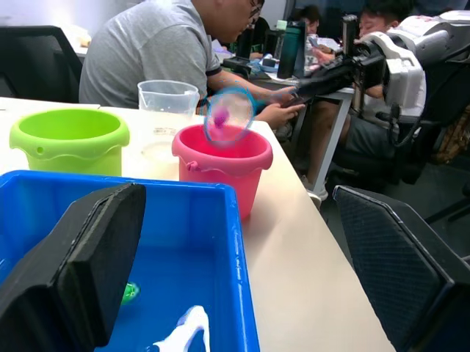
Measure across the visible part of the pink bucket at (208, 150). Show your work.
True size: about 10.9 cm
Edge pixels: (178, 132), (258, 181)
Size in the image = sqrt((258 - 178)^2 + (181 - 132)^2) = 94 px
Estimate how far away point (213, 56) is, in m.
1.079
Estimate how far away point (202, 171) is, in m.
0.302
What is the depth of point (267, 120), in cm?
104.6
